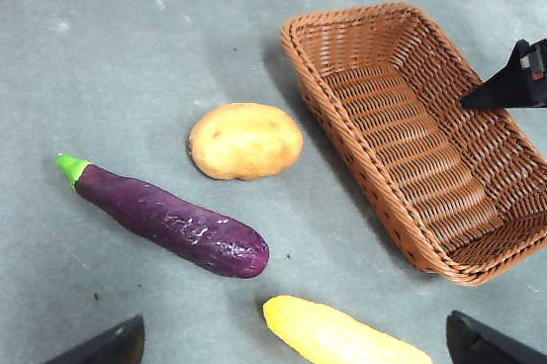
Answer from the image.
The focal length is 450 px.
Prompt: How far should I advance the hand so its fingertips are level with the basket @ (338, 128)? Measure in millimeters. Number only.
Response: 277

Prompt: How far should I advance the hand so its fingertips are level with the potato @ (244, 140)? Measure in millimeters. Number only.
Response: 245

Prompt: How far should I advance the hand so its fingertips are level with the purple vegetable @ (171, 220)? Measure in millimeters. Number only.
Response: 184

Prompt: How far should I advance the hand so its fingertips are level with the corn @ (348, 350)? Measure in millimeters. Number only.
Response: 145

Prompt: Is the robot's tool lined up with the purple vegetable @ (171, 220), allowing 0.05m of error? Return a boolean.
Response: False

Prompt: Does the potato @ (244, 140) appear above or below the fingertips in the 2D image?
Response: Above

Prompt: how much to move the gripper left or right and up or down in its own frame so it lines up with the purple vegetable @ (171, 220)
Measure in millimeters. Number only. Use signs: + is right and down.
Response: [-88, 27]

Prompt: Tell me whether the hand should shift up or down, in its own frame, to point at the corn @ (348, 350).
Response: down

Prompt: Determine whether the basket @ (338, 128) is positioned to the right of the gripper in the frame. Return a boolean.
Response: True

